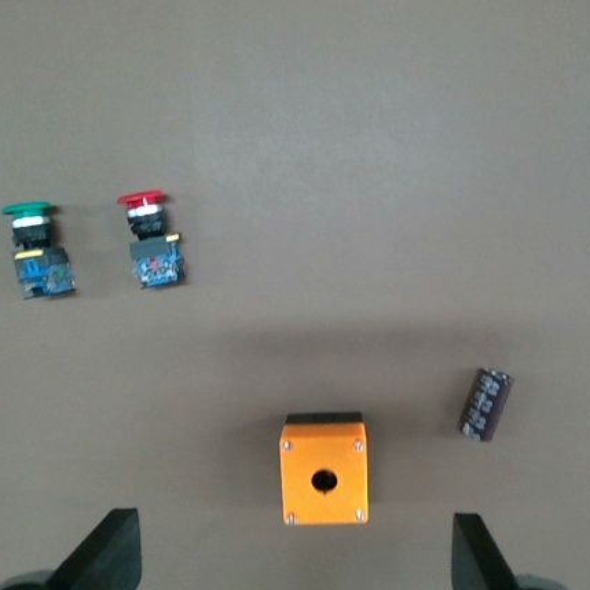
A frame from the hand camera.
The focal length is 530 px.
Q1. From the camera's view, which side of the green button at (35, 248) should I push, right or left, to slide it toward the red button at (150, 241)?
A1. Left.

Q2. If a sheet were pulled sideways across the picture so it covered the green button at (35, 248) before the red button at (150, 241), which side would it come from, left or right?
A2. Left.

